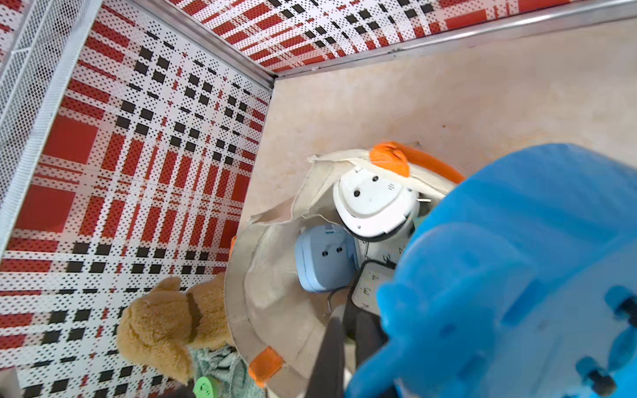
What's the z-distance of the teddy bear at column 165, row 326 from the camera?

522mm from the camera.

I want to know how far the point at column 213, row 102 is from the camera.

About 734mm.

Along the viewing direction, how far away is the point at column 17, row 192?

Around 449mm.

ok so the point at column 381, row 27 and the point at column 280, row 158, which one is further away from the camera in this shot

The point at column 280, row 158, by depth.

